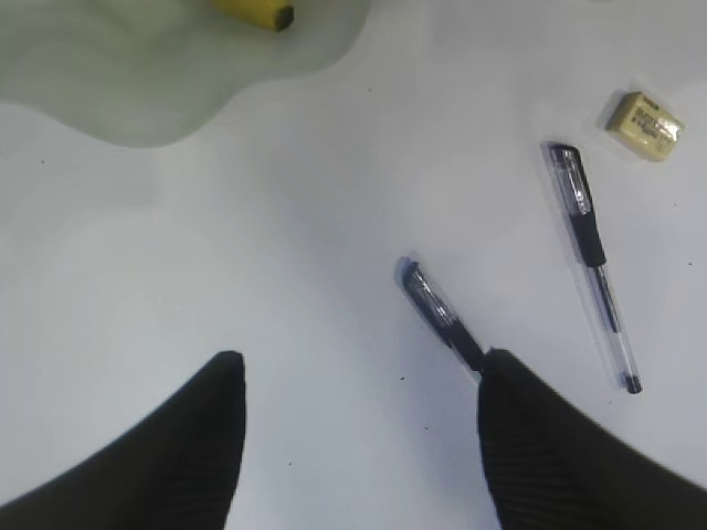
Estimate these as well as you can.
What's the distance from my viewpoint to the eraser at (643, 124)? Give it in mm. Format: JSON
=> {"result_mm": 274}
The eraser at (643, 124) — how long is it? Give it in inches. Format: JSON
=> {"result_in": 1.4}
